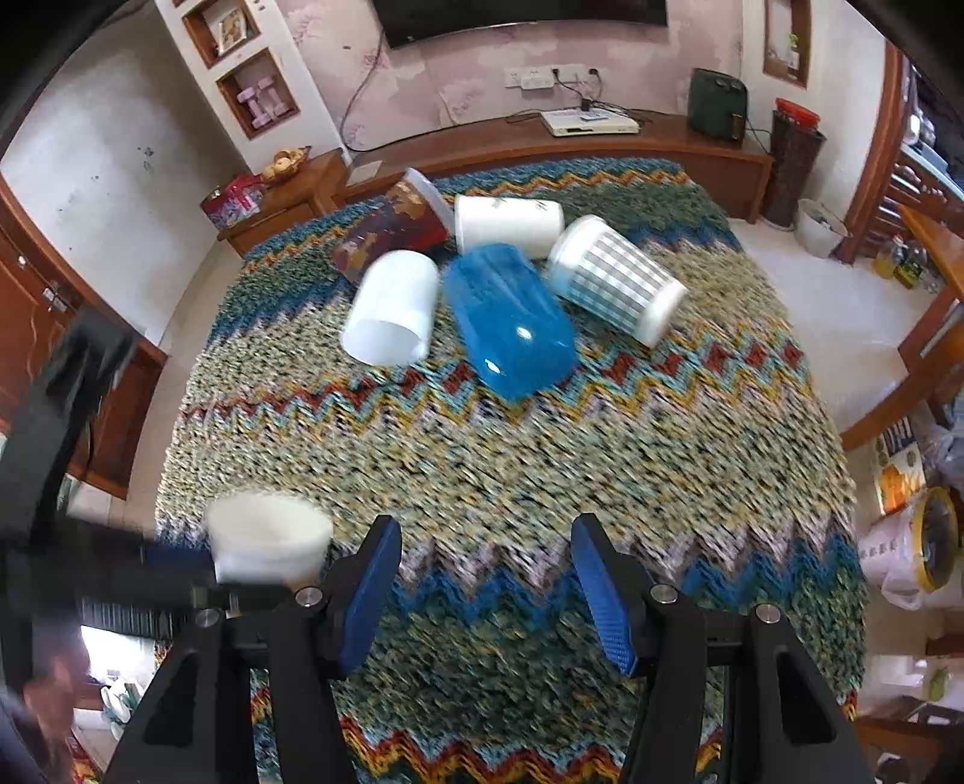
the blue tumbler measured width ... 7 cm.
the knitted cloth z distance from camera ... 22 cm.
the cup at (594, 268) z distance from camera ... 22 cm.
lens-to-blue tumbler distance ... 22 cm.
